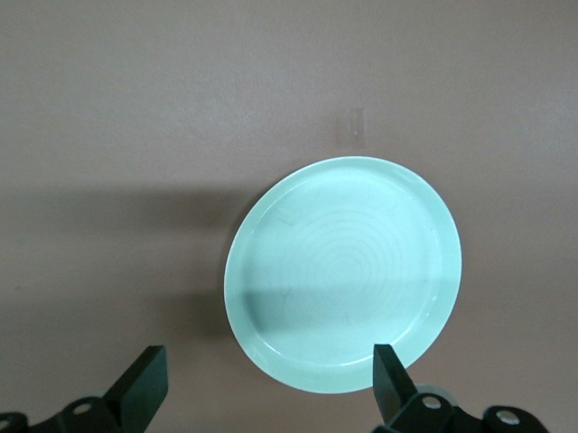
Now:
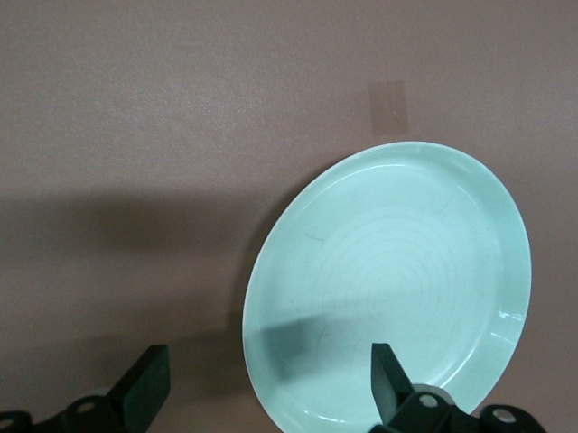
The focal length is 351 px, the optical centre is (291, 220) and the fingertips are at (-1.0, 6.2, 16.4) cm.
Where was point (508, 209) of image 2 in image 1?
[443, 215]
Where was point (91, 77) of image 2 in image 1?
[136, 100]
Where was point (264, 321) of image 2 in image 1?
[242, 283]
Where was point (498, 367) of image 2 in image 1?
[430, 339]
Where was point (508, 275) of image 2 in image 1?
[444, 267]
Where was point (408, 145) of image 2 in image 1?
[363, 159]
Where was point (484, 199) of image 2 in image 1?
[425, 205]
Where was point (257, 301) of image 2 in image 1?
[237, 267]
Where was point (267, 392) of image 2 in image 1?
[244, 336]
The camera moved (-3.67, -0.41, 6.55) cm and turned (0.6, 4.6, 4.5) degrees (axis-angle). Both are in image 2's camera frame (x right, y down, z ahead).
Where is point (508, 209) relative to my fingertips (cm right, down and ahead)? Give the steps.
Same point in image 1: (443, 215)
Lens distortion: small
Without the rotation = (443, 215) rotated by (-0.6, -4.6, -4.5) degrees = (410, 208)
Shift in x = 410 - 508 = -98 px
Pixels from centre = 410 - 291 = 119 px
Depth = (focal length × move right - pixels from centre × move ahead) / shift = (351 × (-3.67) - 119 × 6.55) / (-98) = (-1288.17 - 779.45) / (-98) = -2067.62 / (-98) = 21.1 cm
Right of the camera = (x - centre x) × depth / focal length = (508 - 291) × 21.1 / 351 = 13.0 cm
Down from the camera = (y - centre y) × depth / focal length = (209 - 220) × 21.1 / 351 = -0.7 cm
From the fingertips = (right, down, depth) - fingertips = (13.0, -0.7, 21.1) - (-1.0, 6.2, 16.4) = (14.0, -6.9, 4.7) cm
If I closed now, would that point be between the fingertips? no
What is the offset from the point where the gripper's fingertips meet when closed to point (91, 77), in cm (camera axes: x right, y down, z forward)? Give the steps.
Same point in image 1: (136, 100)
Lens distortion: small
Without the rotation = (136, 100) rotated by (-0.6, -4.6, -4.5) degrees = (92, 113)
Shift in y = 113 - 77 = 36 px
Pixels from centre = 113 - 220 = -107 px
Depth = (focal length × move down - pixels from centre × move ahead) / shift = (351 × (-0.41) - (-107) × 6.55) / 36 = (-143.91 - (-700.85)) / 36 = 556.94 / 36 = 15.5 cm
Right of the camera = (x - centre x) × depth / focal length = (91 - 291) × 15.5 / 351 = -8.8 cm
Down from the camera = (y - centre y) × depth / focal length = (77 - 220) × 15.5 / 351 = -6.3 cm
From the fingertips = (right, down, depth) - fingertips = (-8.8, -6.3, 15.5) - (-1.0, 6.2, 16.4) = (-7.8, -12.5, -0.9) cm
If I closed now, would that point be between the fingertips? no
